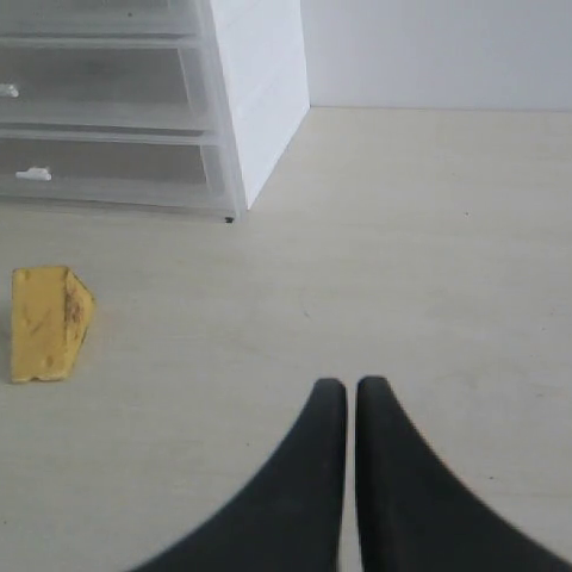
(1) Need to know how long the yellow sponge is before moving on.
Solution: That's around 7.2 centimetres.
